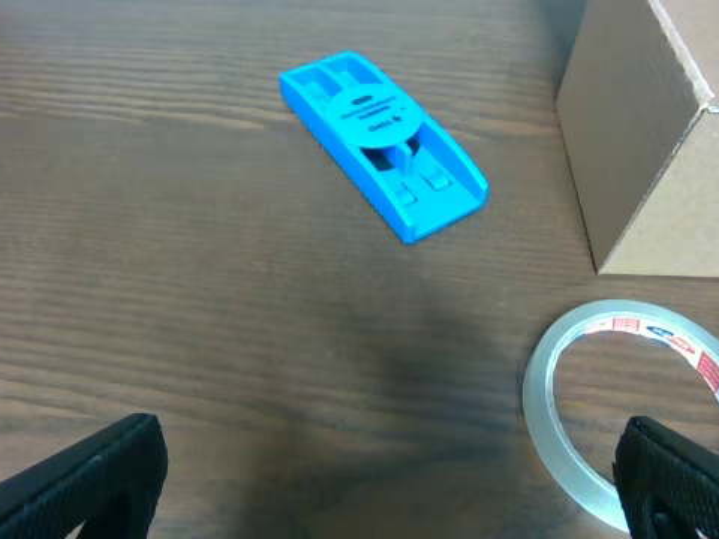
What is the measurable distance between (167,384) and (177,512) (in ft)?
0.171

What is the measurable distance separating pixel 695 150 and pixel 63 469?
0.199m

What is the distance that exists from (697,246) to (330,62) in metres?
0.226

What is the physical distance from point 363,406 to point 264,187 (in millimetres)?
136

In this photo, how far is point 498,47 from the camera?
0.345m

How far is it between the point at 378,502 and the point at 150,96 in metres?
0.284

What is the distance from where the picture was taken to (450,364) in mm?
209

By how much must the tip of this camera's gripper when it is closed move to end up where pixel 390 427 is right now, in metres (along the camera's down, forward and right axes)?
(0.030, 0.100, 0.008)

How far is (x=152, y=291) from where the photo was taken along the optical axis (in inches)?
9.31

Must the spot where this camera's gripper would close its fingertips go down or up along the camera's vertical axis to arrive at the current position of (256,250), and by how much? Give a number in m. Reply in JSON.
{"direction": "up", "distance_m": 0.043}

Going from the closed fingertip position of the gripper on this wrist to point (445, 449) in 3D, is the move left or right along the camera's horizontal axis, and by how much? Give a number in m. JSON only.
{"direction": "right", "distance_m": 0.029}

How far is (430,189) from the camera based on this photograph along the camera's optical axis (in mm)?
256

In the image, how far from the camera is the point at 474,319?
0.221 metres

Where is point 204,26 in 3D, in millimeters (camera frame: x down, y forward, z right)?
(-183, 371, -116)

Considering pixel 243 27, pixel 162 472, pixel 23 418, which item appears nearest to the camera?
pixel 162 472

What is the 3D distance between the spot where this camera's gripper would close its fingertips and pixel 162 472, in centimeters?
4.6

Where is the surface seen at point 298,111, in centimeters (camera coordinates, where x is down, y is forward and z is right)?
(-9.4, 29.3, -3.6)

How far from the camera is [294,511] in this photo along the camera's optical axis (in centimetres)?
17.9

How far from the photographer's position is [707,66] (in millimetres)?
155

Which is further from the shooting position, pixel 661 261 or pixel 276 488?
pixel 661 261

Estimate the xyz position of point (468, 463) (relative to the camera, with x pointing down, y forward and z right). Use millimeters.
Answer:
(75, 186, 42)

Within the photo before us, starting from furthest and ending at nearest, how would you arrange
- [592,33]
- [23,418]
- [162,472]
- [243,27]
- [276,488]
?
[243,27]
[592,33]
[23,418]
[276,488]
[162,472]

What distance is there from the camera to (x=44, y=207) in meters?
0.270

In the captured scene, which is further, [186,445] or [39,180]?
[39,180]

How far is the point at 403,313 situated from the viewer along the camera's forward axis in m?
0.224

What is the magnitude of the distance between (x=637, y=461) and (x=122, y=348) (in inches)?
8.10

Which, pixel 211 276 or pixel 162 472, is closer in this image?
pixel 162 472
